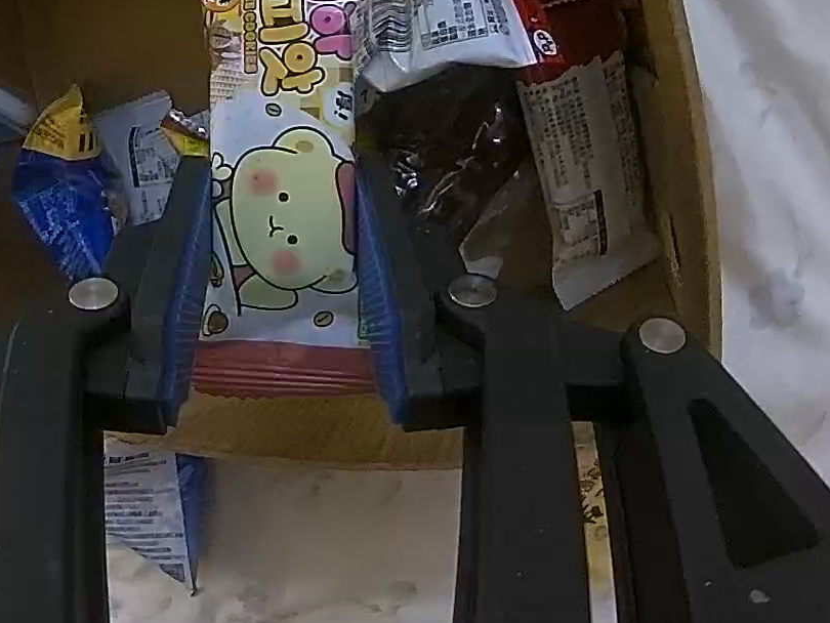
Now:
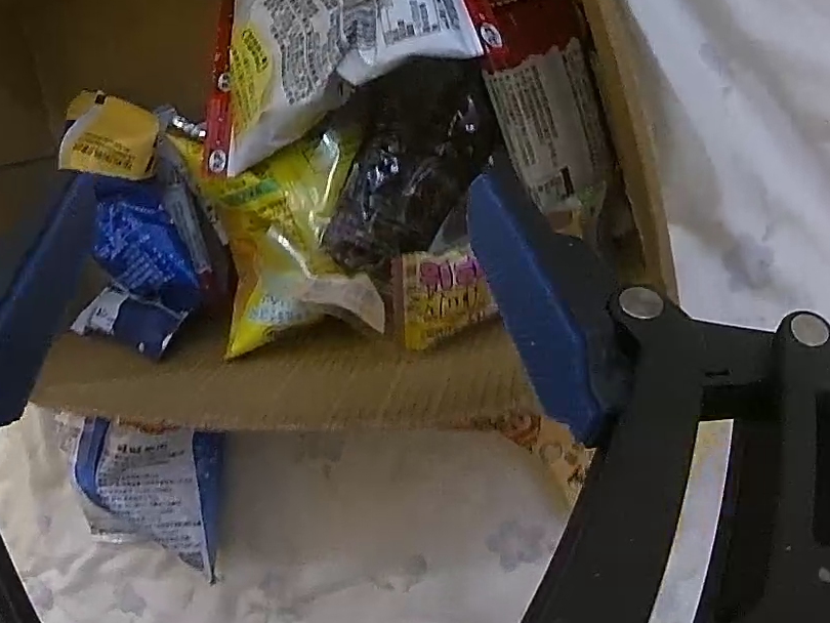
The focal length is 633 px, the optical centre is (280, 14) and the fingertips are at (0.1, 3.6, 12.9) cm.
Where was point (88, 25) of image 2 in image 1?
[82, 0]
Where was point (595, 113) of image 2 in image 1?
[633, 133]
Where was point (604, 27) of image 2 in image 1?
[676, 45]
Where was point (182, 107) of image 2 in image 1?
[180, 98]
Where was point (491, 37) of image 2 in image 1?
[545, 45]
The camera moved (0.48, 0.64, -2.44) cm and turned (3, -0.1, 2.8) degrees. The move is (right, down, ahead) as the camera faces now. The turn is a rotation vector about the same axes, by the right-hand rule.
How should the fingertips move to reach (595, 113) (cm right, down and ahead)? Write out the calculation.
Match in image 1: (633, 133)
Lens distortion: too large to triangulate
Depth by eye ≈ 19.9 cm
Right of the camera ≈ 11.0 cm
Down from the camera ≈ 3.4 cm
From the fingertips = (right, down, depth) - fingertips = (11.0, 3.4, 19.9) - (0.1, 3.6, 12.9) = (10.9, -0.2, 7.0) cm
Would the fingertips close on that exact spot? no
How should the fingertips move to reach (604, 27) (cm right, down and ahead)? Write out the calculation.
Match in image 1: (676, 45)
Lens distortion: too large to triangulate
Depth by eye ≈ 13.1 cm
Right of the camera ≈ 7.4 cm
Down from the camera ≈ 0.3 cm
From the fingertips = (right, down, depth) - fingertips = (7.4, 0.3, 13.1) - (0.1, 3.6, 12.9) = (7.3, -3.3, 0.2) cm
Would the fingertips close on that exact spot? no
